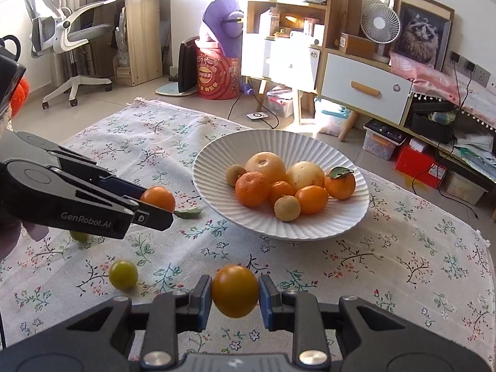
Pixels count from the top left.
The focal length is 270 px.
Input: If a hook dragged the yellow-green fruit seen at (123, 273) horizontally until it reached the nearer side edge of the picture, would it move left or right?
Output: Left
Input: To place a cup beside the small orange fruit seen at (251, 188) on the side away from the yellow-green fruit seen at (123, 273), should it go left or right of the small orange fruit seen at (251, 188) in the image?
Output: Right
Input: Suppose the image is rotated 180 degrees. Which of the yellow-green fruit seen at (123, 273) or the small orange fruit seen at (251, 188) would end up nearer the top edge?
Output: The yellow-green fruit
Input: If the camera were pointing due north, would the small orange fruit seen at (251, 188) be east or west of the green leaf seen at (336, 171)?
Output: West
